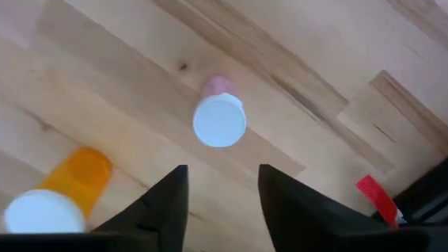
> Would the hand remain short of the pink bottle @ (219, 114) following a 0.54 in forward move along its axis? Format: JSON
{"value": true}
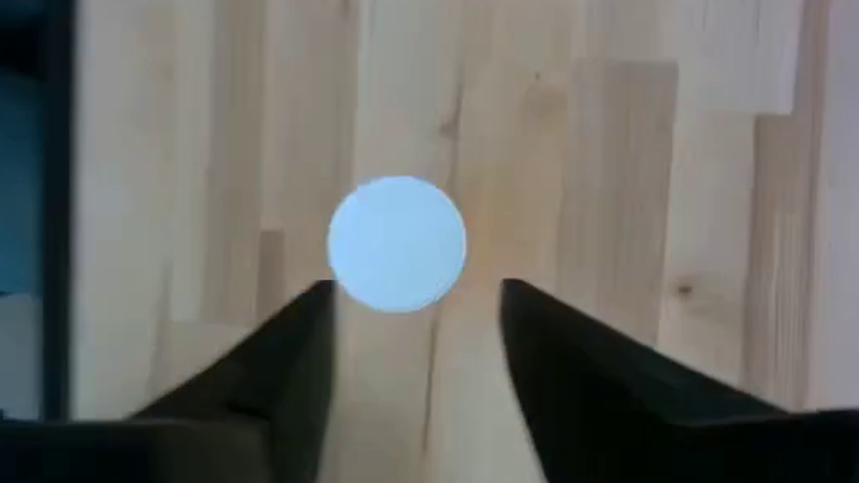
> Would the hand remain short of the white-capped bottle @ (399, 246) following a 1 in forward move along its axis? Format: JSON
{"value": true}
